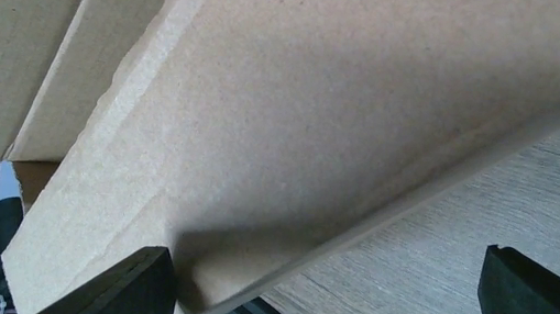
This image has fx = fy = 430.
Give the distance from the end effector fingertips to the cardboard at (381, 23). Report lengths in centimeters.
About 5.7 cm

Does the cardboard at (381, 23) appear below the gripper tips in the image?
No

